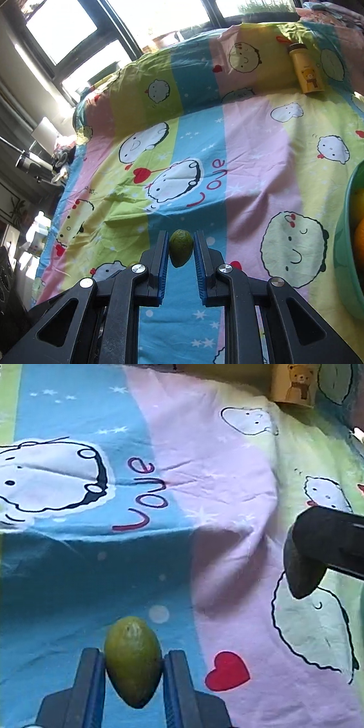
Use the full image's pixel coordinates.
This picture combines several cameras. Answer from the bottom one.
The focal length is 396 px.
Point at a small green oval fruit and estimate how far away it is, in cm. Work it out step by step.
Pixel: (132, 674)
Edges: (127, 616), (140, 708)
Size in pixels = √((140 − 127)² + (708 − 616)²) = 93 px
Physical size ≈ 2.9 cm
Distance = focal length × physical size / size in pixels = 396 × 2.9 / 93 = 12.3 cm
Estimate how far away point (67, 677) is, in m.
0.197
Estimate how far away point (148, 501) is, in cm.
27.0
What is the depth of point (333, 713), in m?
0.191
